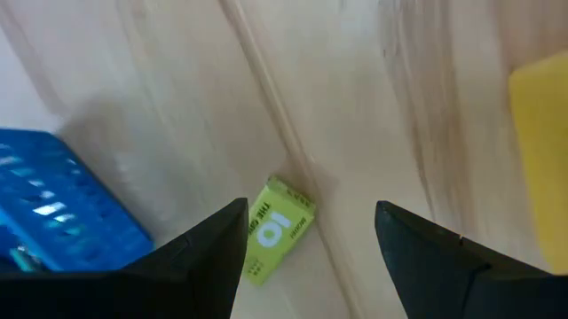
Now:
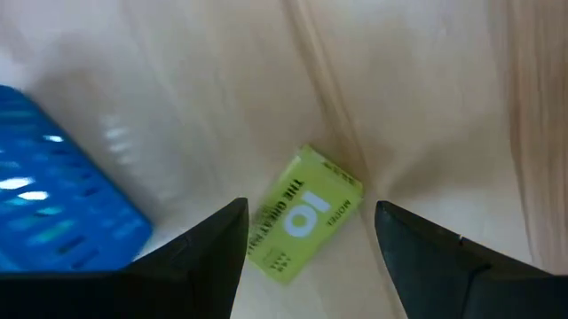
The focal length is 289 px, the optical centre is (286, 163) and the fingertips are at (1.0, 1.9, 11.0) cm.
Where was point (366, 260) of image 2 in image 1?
[324, 266]
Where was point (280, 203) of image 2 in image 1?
[254, 221]
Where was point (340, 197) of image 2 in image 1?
[298, 215]
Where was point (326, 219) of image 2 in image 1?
[288, 233]
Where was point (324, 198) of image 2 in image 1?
[286, 216]
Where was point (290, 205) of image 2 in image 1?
[261, 222]
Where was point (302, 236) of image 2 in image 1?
[271, 246]
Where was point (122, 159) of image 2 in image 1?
[130, 187]
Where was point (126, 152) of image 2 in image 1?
[133, 182]
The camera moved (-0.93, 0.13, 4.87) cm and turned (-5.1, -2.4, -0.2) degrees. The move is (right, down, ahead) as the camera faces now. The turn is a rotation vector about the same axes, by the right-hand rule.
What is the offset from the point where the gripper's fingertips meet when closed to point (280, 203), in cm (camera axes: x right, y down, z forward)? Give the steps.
Same point in image 1: (254, 221)
Lens distortion: small
Without the rotation = (254, 221) rotated by (5.1, 2.4, 0.2) degrees = (266, 194)
Shift in x = 266 - 280 = -14 px
Pixels from centre = 266 - 286 = -20 px
Depth = (focal length * move right - pixels from centre * move ahead) / shift = (289 * (-0.93) - (-20) * 4.87) / (-14) = (-268.77 - (-97.4)) / (-14) = -171.37 / (-14) = 12.2 cm
Right of the camera = (x - centre x) * depth / focal length = (280 - 286) * 12.2 / 289 = -0.3 cm
Down from the camera = (y - centre y) * depth / focal length = (203 - 163) * 12.2 / 289 = 1.7 cm
From the fingertips = (right, down, depth) - fingertips = (-0.3, 1.7, 12.2) - (1.0, 1.9, 11.0) = (-1.3, -0.2, 1.2) cm
Between the fingers? maybe
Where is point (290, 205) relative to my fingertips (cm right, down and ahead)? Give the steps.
Same point in image 1: (261, 222)
Lens distortion: small
Without the rotation = (261, 222) rotated by (5.1, 2.4, 0.2) degrees = (273, 195)
Shift in x = 273 - 290 = -17 px
Pixels from centre = 273 - 286 = -13 px
Depth = (focal length * move right - pixels from centre * move ahead) / shift = (289 * (-0.93) - (-13) * 4.87) / (-17) = (-268.77 - (-63.31)) / (-17) = -205.46 / (-17) = 12.1 cm
Right of the camera = (x - centre x) * depth / focal length = (290 - 286) * 12.1 / 289 = 0.2 cm
Down from the camera = (y - centre y) * depth / focal length = (205 - 163) * 12.1 / 289 = 1.8 cm
From the fingertips = (right, down, depth) - fingertips = (0.2, 1.8, 12.1) - (1.0, 1.9, 11.0) = (-0.8, -0.1, 1.1) cm
Between the fingers? maybe
